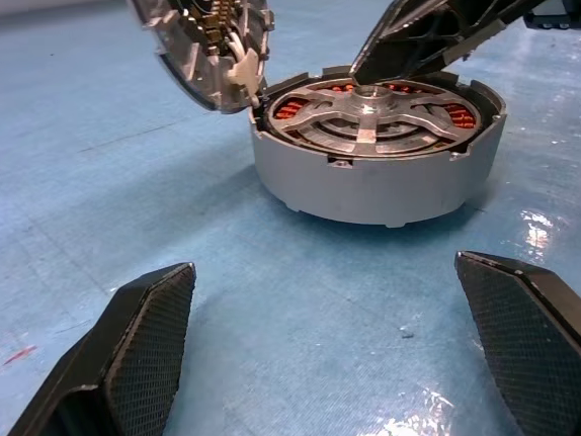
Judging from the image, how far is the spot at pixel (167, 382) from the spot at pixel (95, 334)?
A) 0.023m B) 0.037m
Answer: A
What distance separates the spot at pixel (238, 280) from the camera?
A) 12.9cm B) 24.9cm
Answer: A
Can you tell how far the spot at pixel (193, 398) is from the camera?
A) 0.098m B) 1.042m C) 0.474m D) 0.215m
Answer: A
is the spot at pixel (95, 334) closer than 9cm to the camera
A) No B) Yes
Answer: B
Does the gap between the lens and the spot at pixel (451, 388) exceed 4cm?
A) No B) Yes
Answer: B
